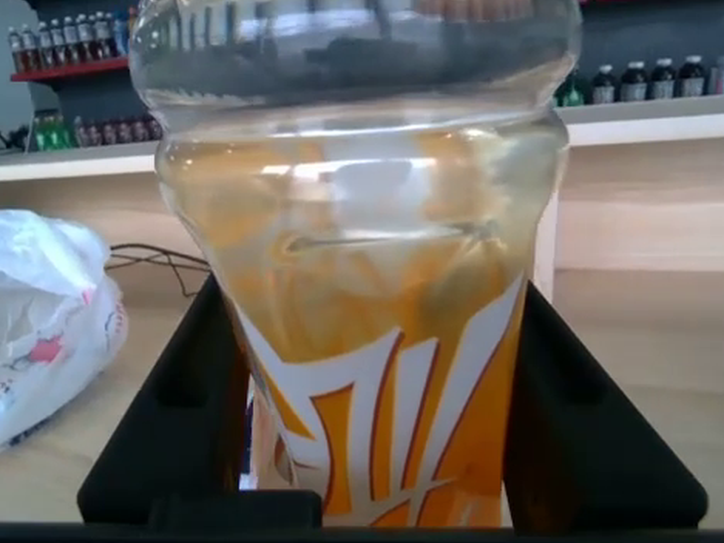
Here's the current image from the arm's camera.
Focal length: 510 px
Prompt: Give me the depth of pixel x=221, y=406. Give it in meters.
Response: The camera is 0.081 meters from pixel x=221, y=406.

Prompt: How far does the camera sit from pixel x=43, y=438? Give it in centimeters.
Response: It's about 38.7 centimeters away.

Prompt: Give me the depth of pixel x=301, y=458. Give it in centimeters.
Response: 8.9 centimeters from the camera.

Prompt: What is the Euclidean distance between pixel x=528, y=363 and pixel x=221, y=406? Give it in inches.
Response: It comes to 2.1 inches.

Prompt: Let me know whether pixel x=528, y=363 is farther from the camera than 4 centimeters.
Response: yes

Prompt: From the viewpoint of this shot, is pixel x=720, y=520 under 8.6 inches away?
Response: no

